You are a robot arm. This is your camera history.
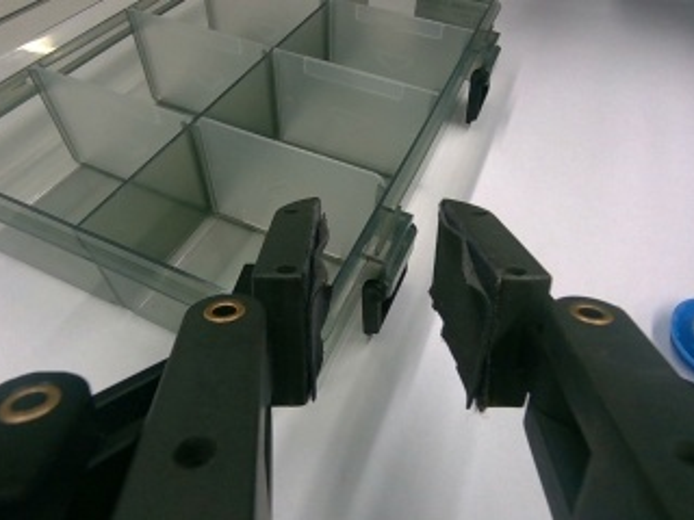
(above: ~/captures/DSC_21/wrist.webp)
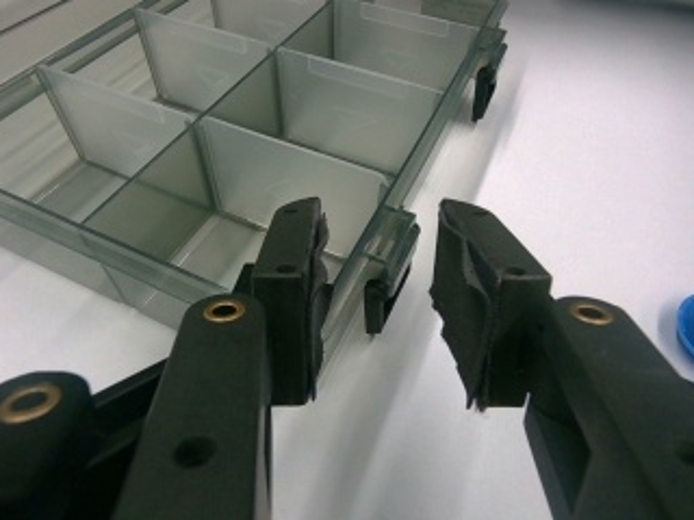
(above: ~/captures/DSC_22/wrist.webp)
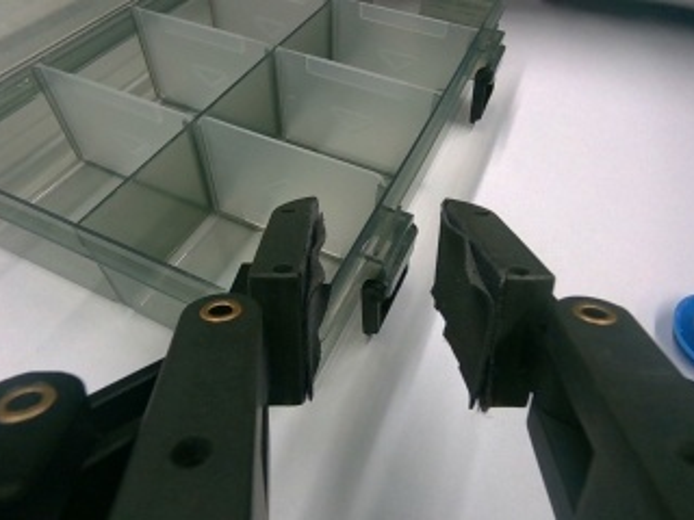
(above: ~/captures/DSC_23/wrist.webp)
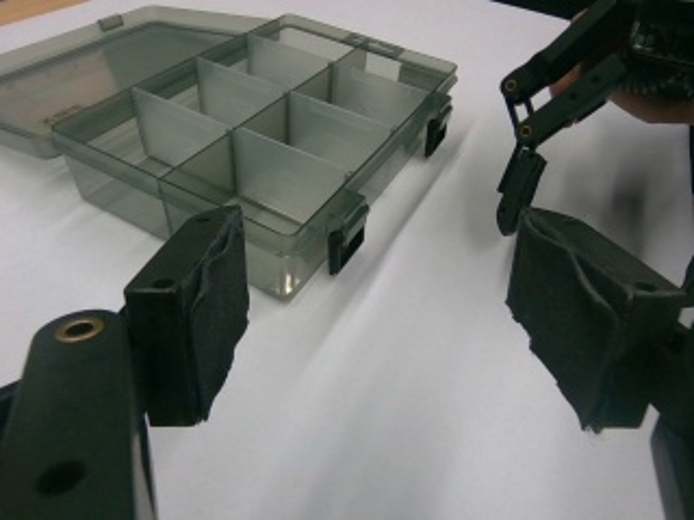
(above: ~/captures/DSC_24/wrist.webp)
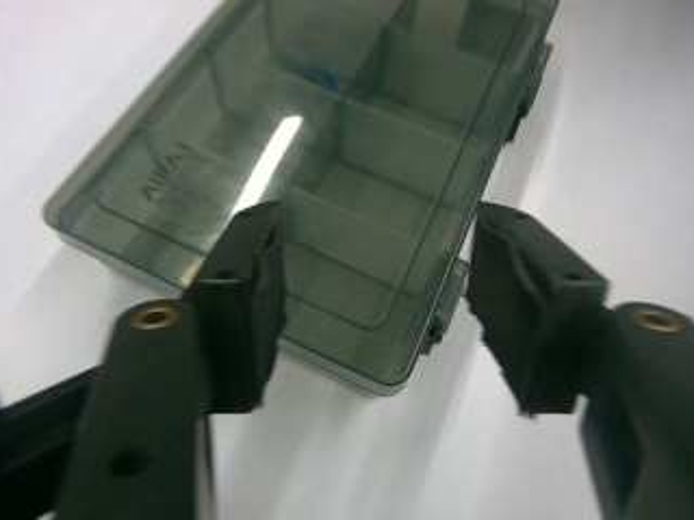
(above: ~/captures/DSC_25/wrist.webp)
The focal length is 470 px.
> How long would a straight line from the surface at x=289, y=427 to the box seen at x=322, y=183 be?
About 0.108 m.
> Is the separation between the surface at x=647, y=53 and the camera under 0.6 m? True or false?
true
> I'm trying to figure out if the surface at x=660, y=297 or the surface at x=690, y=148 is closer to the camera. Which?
The surface at x=660, y=297 is closer.
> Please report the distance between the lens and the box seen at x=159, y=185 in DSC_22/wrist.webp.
I'd estimate 0.138 m.
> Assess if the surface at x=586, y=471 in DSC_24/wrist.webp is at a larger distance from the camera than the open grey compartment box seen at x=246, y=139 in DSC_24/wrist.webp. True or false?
false
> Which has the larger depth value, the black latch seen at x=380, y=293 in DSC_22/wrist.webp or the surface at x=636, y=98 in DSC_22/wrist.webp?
I think the surface at x=636, y=98 in DSC_22/wrist.webp.
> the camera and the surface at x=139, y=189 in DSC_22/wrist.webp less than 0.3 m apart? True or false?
true
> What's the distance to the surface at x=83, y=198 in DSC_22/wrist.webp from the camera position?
Close to 0.176 m.
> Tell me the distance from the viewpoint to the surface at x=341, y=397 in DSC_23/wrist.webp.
Roughly 0.133 m from the viewpoint.
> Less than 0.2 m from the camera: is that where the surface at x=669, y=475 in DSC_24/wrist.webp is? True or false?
true
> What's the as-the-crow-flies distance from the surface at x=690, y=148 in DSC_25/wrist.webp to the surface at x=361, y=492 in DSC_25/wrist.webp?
Close to 0.242 m.
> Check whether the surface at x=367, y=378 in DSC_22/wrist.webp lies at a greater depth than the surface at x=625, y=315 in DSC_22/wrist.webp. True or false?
true
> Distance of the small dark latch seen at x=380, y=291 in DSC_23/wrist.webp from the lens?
About 0.124 m from the camera.
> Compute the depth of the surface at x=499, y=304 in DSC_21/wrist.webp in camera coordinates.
Close to 0.069 m.
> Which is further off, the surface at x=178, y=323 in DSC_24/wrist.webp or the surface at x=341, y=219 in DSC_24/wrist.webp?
The surface at x=341, y=219 in DSC_24/wrist.webp, it's more distant.
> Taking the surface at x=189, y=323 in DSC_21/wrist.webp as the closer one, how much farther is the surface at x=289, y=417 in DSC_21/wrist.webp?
by 0.066 m
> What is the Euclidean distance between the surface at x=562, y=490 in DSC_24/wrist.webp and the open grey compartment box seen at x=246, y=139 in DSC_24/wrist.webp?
About 0.192 m apart.
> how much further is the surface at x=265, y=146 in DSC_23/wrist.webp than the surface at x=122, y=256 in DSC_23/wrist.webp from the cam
0.024 m more distance.
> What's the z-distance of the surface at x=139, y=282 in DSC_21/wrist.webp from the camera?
0.113 m, roughly.
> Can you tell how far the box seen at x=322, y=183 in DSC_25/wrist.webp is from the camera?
0.220 m.
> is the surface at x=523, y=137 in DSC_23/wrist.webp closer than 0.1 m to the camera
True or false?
false
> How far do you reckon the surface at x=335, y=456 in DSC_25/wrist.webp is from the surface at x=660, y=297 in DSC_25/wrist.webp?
I'd say 0.159 m.
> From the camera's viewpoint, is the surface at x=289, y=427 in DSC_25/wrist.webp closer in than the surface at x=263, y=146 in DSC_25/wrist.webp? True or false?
true
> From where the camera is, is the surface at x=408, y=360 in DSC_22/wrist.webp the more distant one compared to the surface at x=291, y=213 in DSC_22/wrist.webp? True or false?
true
